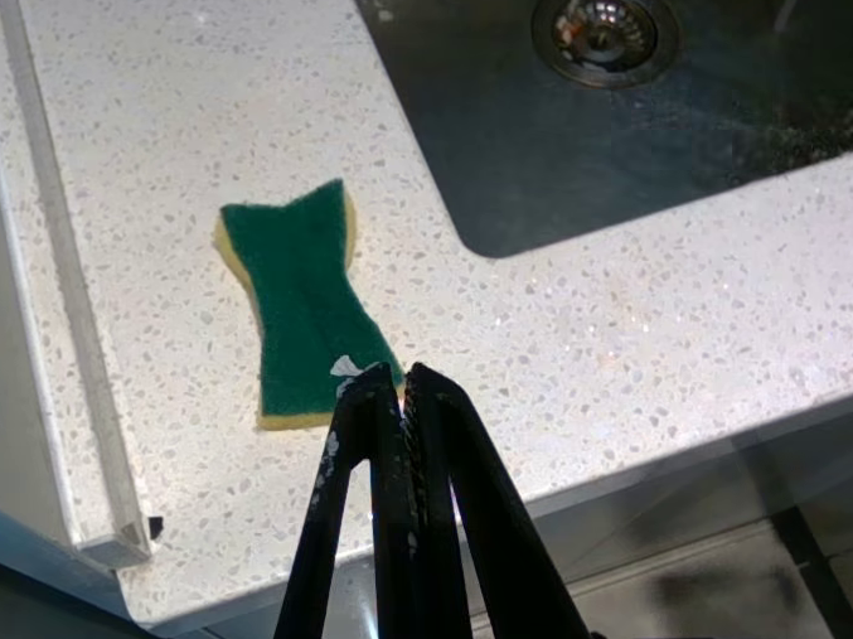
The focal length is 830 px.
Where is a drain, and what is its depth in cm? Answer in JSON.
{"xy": [606, 29], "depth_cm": 66.6}
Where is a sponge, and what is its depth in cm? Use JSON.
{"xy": [281, 241], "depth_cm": 33.0}
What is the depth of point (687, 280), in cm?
32.7
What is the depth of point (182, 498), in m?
0.309
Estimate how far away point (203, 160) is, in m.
0.354
